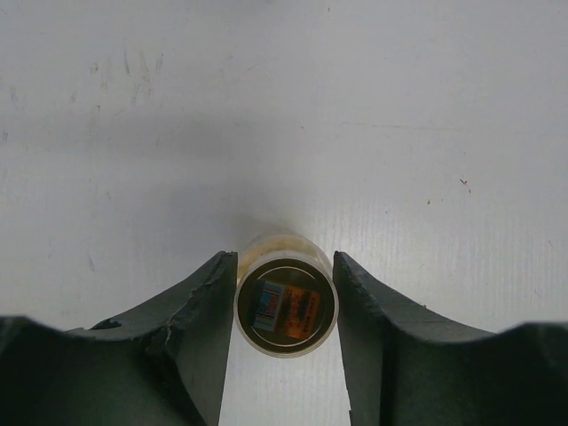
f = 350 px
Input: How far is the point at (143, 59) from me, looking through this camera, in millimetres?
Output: 217 mm
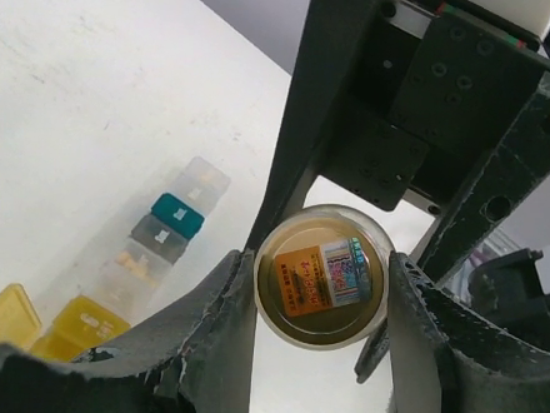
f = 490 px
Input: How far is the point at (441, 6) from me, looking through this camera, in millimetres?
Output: 156 mm
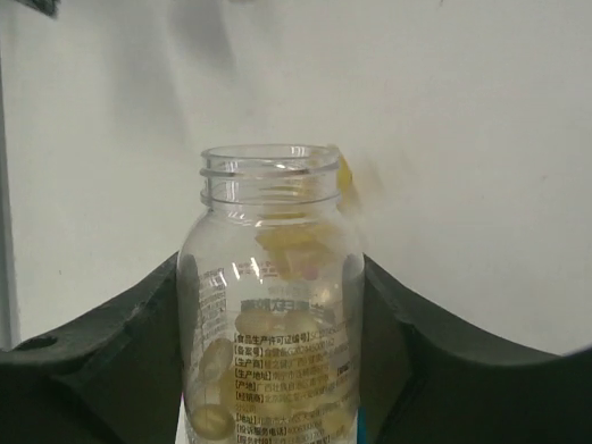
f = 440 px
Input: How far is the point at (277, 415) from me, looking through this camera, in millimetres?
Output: 105 mm
